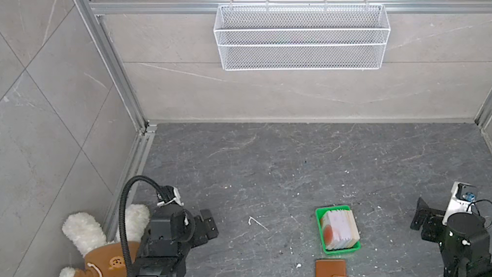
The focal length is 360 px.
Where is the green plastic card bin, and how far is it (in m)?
(319, 212), 0.976 m
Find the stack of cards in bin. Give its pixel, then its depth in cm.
(339, 227), 92.2 cm
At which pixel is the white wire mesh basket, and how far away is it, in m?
(241, 43), 0.955 m
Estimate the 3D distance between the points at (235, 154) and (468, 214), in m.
0.717
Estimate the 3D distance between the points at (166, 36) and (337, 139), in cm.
60.7
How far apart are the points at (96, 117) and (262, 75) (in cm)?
49.5
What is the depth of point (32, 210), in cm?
76.4
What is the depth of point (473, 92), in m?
1.183
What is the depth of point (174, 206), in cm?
68.1
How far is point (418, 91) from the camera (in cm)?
117.9
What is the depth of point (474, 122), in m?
1.269
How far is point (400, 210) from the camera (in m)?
1.013
